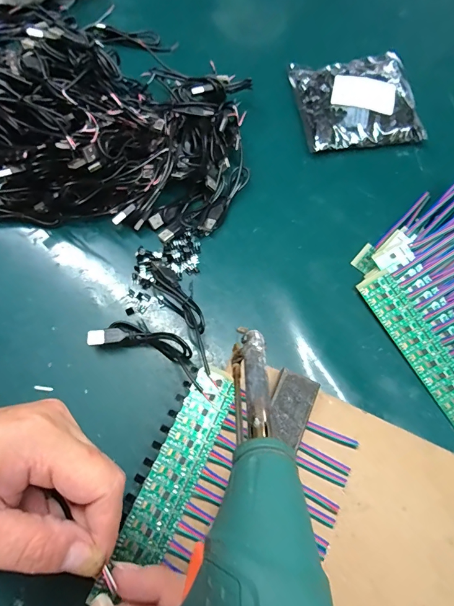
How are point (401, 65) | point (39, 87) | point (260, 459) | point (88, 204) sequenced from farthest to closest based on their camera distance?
point (401, 65) → point (88, 204) → point (39, 87) → point (260, 459)

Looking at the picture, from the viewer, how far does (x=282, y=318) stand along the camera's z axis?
0.340 metres

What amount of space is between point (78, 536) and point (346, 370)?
24.0 cm

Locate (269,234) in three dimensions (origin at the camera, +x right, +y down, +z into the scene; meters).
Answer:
(0.043, -0.070, 0.376)

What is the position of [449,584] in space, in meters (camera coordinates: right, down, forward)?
(0.146, 0.184, 0.238)

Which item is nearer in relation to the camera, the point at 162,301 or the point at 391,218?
the point at 162,301

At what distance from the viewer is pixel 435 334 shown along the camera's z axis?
324 mm

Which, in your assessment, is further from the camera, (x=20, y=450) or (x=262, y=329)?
(x=262, y=329)

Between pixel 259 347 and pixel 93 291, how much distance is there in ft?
0.641

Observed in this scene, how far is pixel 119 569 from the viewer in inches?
6.66

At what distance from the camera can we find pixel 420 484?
258mm

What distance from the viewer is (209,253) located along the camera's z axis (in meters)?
0.365

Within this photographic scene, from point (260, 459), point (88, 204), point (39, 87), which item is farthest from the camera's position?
point (88, 204)

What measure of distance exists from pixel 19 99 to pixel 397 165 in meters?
0.383

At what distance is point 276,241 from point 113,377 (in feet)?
0.666

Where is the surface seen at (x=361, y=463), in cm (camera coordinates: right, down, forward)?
(9.7, 11.6, 26.3)

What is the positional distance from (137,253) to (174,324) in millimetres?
81

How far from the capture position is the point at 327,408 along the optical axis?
10.88 inches

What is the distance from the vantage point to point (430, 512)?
25.2 centimetres

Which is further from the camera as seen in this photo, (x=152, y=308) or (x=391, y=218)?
(x=391, y=218)

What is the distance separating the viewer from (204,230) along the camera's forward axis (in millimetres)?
368

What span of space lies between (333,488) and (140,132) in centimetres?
35.2

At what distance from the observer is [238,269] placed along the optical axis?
36.1cm
